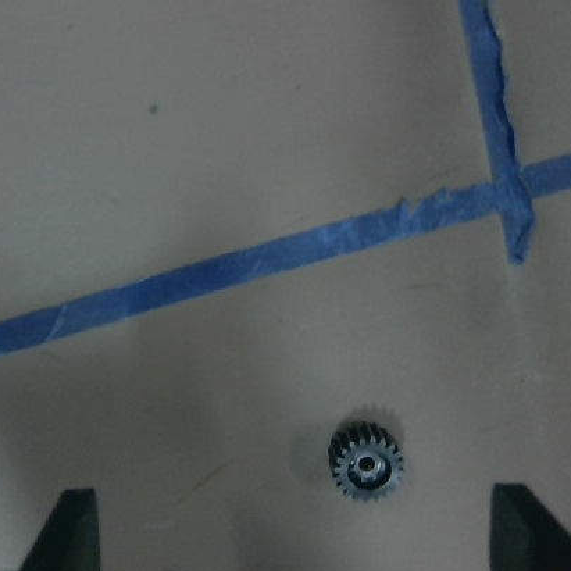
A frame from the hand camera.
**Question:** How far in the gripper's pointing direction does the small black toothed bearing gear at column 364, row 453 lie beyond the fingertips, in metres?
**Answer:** 0.04 m

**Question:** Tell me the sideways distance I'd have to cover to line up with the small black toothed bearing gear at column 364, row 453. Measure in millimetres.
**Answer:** 25 mm right

